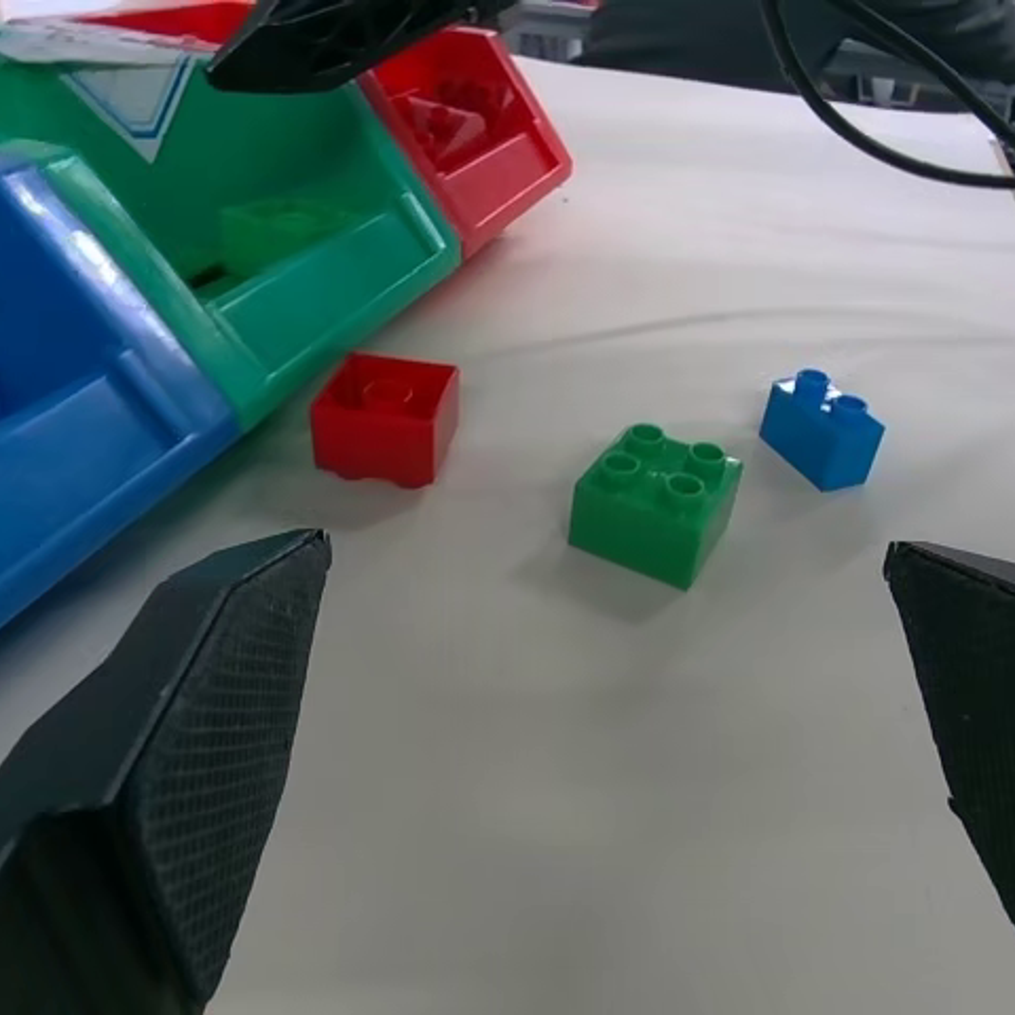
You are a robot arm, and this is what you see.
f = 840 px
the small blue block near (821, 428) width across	25 mm
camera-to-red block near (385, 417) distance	210 mm
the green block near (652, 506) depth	194 mm
